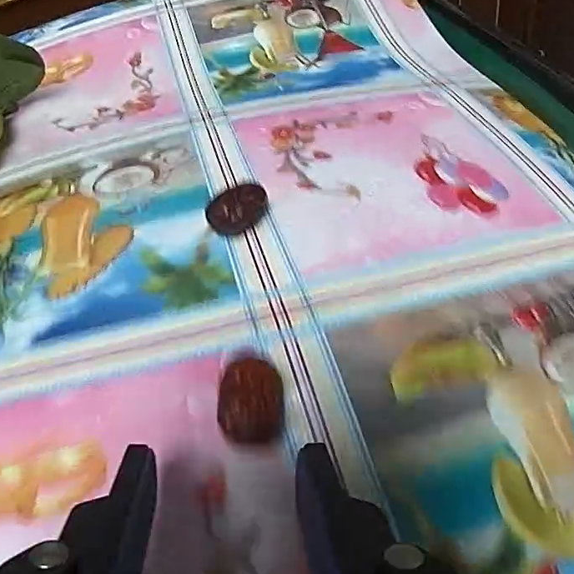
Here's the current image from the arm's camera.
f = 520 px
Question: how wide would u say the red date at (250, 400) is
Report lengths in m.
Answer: ~0.018 m

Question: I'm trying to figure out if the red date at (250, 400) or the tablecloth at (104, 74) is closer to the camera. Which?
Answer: the red date

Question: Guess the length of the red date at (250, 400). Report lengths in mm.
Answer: ~25 mm

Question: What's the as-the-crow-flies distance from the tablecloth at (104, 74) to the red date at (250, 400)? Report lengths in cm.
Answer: ~26.7 cm

